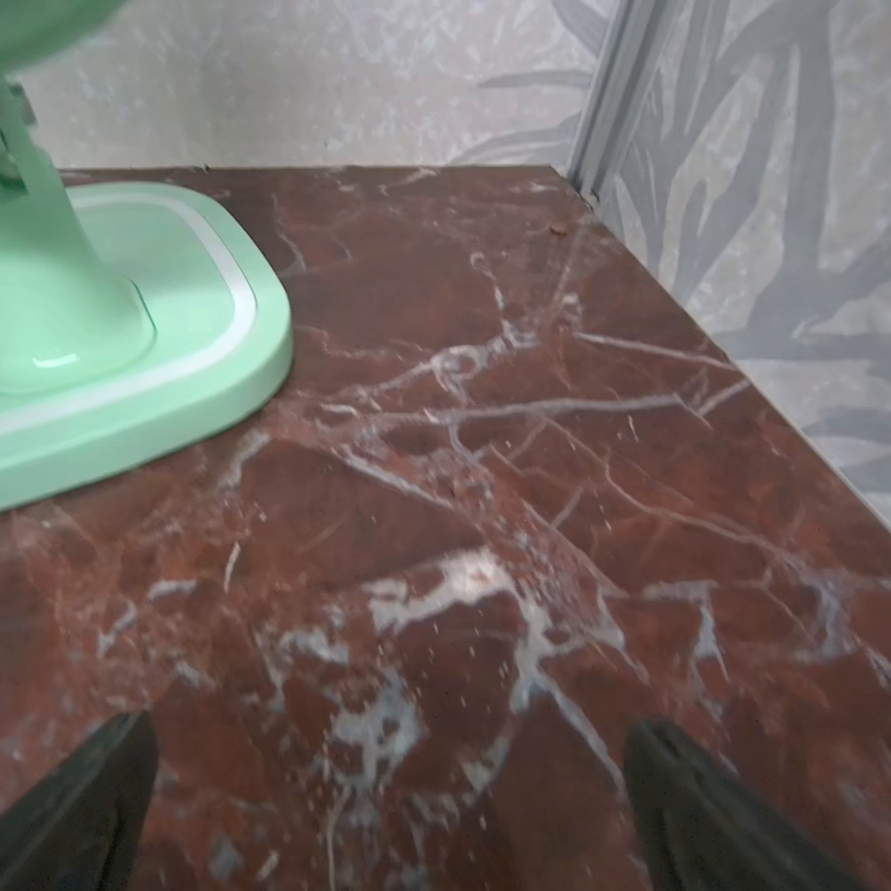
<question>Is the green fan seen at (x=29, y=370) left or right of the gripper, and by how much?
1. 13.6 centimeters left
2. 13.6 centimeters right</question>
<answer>1</answer>
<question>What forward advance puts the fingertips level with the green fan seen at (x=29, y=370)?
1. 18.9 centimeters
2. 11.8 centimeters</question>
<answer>2</answer>
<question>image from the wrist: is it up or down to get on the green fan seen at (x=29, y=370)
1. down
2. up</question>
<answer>2</answer>
